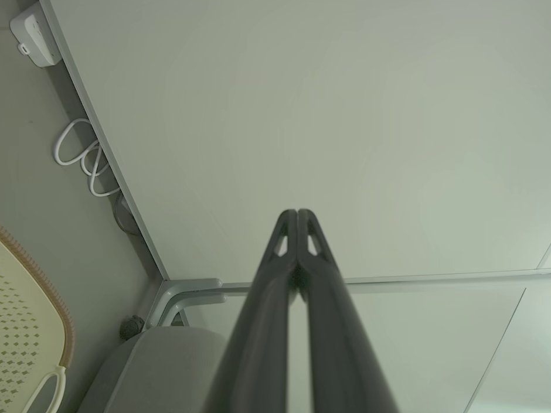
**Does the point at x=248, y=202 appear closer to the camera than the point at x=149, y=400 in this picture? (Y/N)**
N

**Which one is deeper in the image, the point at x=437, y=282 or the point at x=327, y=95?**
point at x=437, y=282

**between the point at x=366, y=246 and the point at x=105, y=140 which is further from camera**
point at x=366, y=246

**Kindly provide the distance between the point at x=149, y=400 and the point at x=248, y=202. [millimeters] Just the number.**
459

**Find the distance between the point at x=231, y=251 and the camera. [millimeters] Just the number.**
858

